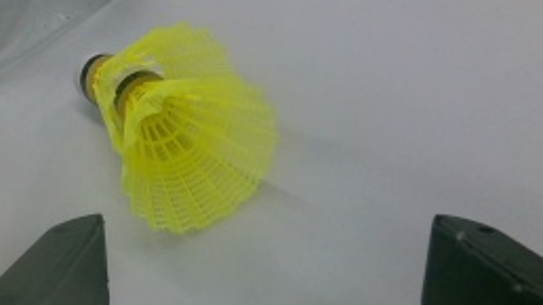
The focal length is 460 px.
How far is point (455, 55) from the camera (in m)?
0.234
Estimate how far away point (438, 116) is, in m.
0.212
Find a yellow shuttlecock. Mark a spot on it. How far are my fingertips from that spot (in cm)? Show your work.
Where the fingertips would meet: at (260, 246), depth ≈ 11.2 cm
Yellow shuttlecock: at (190, 118), depth ≈ 20.6 cm
Forward = object depth - fingertip depth = 20.6 - 11.2 = 9.4 cm
Right of the fingertips ≈ -2.4 cm
Down from the fingertips ≈ -5.1 cm
Straight-line distance = √(forward² + right² + down²) = √(9.4² + (-2.4)² + (-5.1)²) = 11.0 cm
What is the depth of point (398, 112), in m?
0.215
